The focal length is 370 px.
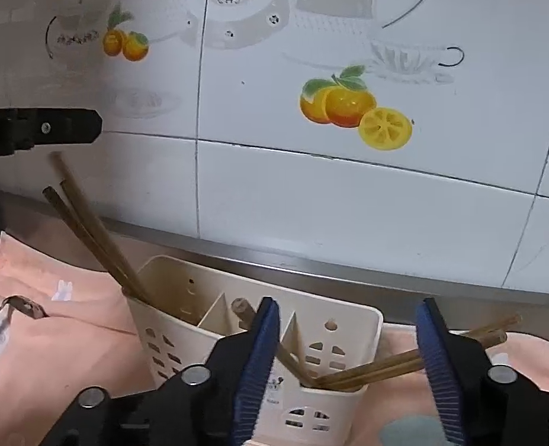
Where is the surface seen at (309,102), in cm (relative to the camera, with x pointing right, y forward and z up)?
(2.8, 30.2, 10.4)

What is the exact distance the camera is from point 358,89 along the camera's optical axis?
0.285 m

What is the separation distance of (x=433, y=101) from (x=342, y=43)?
0.091m

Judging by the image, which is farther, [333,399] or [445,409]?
[333,399]

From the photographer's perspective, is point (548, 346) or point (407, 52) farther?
point (548, 346)

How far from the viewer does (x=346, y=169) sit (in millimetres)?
319

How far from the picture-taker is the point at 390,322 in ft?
1.135

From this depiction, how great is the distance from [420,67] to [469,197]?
12.7 centimetres

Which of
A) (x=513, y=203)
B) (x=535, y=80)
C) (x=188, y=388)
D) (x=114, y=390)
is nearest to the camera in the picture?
(x=188, y=388)

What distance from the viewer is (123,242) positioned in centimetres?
39.5

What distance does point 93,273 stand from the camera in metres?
0.427

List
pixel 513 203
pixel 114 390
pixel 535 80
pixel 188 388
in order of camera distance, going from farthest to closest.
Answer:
1. pixel 114 390
2. pixel 513 203
3. pixel 535 80
4. pixel 188 388

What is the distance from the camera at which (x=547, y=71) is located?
226 mm

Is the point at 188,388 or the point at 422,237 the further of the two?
the point at 422,237

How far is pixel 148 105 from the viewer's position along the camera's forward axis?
13.58 inches

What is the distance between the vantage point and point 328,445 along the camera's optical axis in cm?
27.0

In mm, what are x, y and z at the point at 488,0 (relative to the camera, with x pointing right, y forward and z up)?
(166, 219, 185)

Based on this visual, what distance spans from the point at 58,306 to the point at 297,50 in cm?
40.7

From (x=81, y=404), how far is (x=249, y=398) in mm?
42

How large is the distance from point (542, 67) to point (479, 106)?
0.232 ft

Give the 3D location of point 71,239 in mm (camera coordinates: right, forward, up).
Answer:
(-268, 423, -22)

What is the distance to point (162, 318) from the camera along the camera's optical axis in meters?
0.250

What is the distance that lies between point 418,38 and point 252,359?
0.274m
